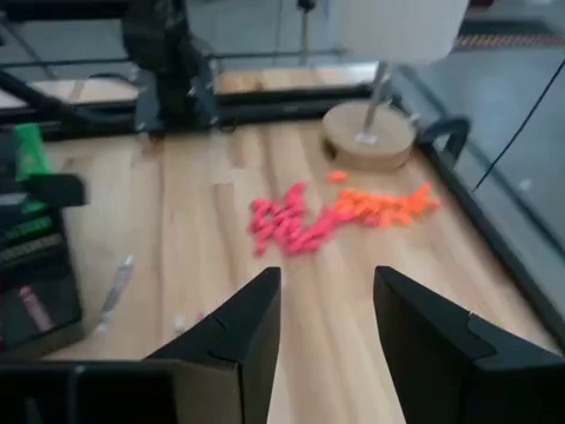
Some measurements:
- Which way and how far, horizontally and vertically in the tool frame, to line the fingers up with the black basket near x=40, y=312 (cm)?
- left 26.6 centimetres; down 17.0 centimetres
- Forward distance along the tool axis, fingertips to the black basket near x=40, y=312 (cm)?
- 22.6 centimetres
